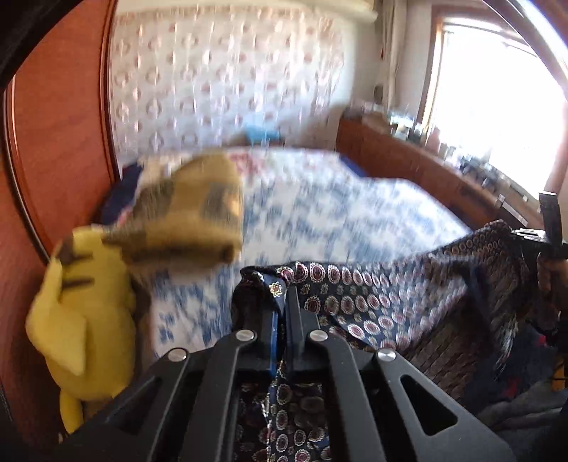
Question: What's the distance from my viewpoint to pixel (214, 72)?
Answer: 145 cm

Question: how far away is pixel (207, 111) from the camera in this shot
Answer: 167 cm

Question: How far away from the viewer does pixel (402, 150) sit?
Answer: 148 cm

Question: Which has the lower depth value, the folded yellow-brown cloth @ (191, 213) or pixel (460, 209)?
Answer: the folded yellow-brown cloth @ (191, 213)

